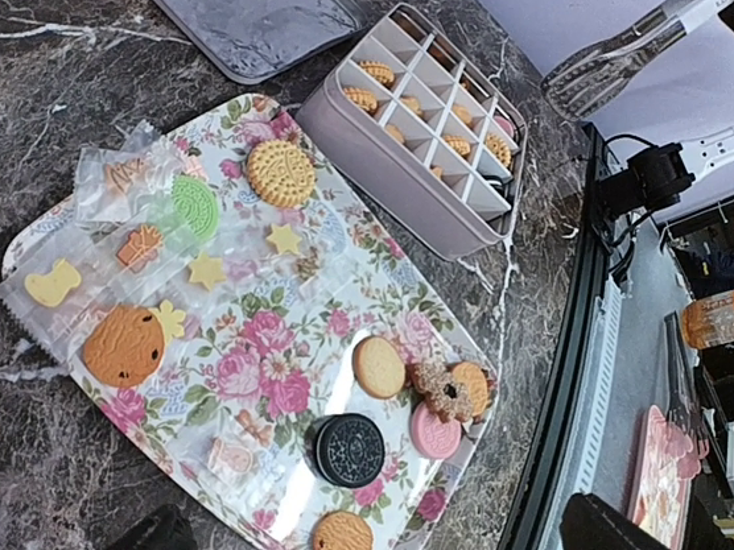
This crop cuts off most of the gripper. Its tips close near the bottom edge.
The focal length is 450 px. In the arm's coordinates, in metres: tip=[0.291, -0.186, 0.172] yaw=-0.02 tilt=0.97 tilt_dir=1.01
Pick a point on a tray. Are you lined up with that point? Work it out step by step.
Tray: at (198, 400)
Going straight down, the gripper lands at: (202, 484)
Gap right in the image ≈ -0.004 m
Gap up in the image ≈ 0.044 m
Image right, in the arm's axes = (cos(yaw), sin(yaw)) = (cos(-0.02), sin(-0.02)) = (1.000, -0.020)
Image up, in the arm's axes = (-sin(yaw), cos(yaw)) = (0.020, 1.000)
Move = gap right · image right + gap up · image up = -0.004 · (1.000, -0.020) + 0.044 · (0.020, 1.000) = (-0.003, 0.044) m
Goal = tip + move = (0.291, -0.186) + (-0.003, 0.044) = (0.288, -0.142) m
Distance to move = √((-0.003)² + 0.044²) = 0.044 m
Lined up (within 0.02 m)? 0.044 ≥ 0.02, so no
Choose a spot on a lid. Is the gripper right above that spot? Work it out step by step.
Lid: at (256, 24)
Going straight down, the gripper lands at: (202, 484)
Gap right in the image ≈ -0.009 m, after correcting for the viewing angle (in raw pixels, the point is right of the landing spot)
Gap up in the image ≈ 0.338 m
Image right, in the arm's axes = (cos(yaw), sin(yaw)) = (cos(-0.02), sin(-0.02)) = (1.000, -0.020)
Image up, in the arm's axes = (-sin(yaw), cos(yaw)) = (0.020, 1.000)
Move = gap right · image right + gap up · image up = -0.009 · (1.000, -0.020) + 0.338 · (0.020, 1.000) = (-0.002, 0.338) m
Goal = tip + move = (0.291, -0.186) + (-0.002, 0.338) = (0.289, 0.152) m
Distance to move = √((-0.002)² + 0.338²) = 0.338 m
Lined up (within 0.02 m)? 0.338 ≥ 0.02, so no
